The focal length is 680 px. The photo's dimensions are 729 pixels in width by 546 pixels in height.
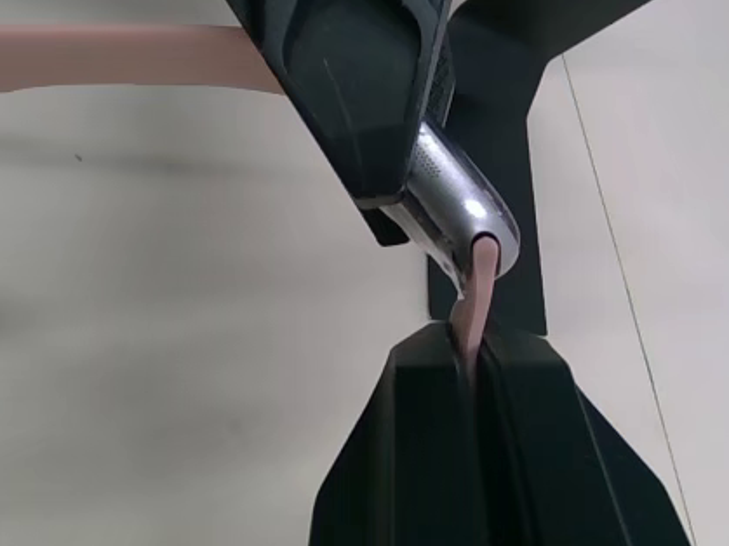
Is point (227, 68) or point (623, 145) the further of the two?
point (623, 145)

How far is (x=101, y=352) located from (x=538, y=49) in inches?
7.79

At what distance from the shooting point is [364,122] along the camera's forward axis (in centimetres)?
7.6

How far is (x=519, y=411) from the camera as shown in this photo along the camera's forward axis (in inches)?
2.70

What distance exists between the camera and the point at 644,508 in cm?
6.2

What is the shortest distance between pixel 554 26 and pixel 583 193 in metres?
0.077

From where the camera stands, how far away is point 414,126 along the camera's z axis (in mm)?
77

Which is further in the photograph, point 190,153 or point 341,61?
point 190,153

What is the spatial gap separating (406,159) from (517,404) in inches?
1.16

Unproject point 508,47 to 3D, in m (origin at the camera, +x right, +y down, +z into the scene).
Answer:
(0.056, -0.087, 0.262)

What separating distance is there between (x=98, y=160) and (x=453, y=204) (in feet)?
0.393

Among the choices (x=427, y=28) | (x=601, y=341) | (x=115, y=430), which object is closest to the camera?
(x=427, y=28)

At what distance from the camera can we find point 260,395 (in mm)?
180

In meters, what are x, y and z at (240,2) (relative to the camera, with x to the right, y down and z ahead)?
(-0.014, -0.030, 0.076)

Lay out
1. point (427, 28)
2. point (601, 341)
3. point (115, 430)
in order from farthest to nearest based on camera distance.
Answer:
1. point (601, 341)
2. point (115, 430)
3. point (427, 28)

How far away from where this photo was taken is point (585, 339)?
26.9 cm

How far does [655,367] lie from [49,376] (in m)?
0.240

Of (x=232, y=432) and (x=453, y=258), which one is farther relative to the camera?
(x=232, y=432)

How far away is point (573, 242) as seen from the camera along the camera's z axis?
0.283 meters

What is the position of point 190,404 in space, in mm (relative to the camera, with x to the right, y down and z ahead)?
(-43, 33, 169)

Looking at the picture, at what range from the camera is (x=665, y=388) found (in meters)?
0.290

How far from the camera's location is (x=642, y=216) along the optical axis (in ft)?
1.043
